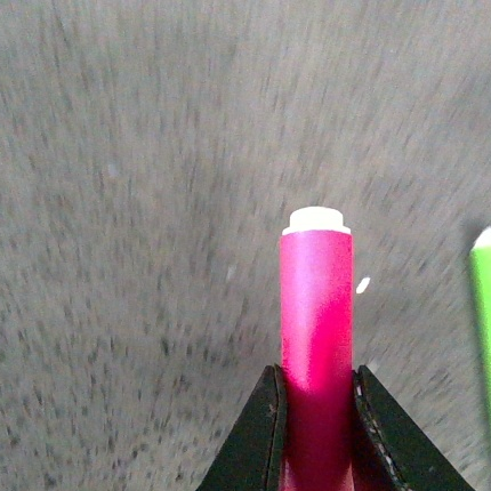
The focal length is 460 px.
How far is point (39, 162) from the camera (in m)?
0.181
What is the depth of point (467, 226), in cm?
20.5
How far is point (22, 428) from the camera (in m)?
0.148
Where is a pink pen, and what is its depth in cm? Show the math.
Pixel: (316, 256)
Opposite edges: (284, 377), (350, 378)
Size in the image = √((350 - 284)² + (378 - 377)²) = 66 px
Physical size ≈ 1.3 cm
Depth = focal length · physical size / size in the image = 460 · 1.3 / 66 = 9.1 cm
